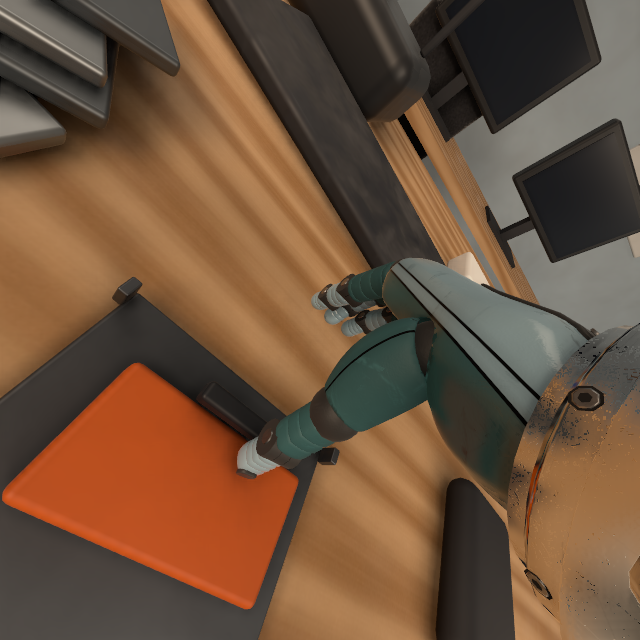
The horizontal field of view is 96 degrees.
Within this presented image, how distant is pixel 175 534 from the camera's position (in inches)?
3.93

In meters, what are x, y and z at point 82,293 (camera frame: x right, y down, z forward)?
(-0.102, -0.011, 0.123)

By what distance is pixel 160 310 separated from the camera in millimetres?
144

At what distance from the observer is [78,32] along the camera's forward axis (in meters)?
0.13

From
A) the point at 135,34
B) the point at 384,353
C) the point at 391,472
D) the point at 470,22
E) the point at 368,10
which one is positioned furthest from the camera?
the point at 470,22

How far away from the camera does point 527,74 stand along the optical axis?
927 mm

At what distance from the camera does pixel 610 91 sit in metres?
1.46

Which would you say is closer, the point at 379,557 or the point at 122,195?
the point at 122,195

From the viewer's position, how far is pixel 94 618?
0.300ft

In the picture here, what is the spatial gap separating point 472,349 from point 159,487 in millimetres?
111

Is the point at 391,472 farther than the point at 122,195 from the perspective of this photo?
Yes

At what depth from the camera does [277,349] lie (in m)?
0.19

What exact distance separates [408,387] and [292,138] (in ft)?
0.94

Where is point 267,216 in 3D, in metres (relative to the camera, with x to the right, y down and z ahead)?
(-0.041, -0.080, 0.223)

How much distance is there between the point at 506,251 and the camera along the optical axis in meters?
1.25

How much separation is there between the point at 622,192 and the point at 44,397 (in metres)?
1.58

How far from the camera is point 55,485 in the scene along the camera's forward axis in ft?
0.28

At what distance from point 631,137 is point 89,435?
248.5cm

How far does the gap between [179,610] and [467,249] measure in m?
0.78

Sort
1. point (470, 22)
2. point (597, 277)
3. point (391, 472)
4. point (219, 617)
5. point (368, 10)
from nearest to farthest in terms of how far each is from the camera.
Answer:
point (219, 617) < point (391, 472) < point (368, 10) < point (470, 22) < point (597, 277)

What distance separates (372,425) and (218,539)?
77 millimetres

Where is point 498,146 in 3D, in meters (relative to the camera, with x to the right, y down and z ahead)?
(1.088, -1.058, 1.746)

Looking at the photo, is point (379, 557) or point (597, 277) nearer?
point (379, 557)
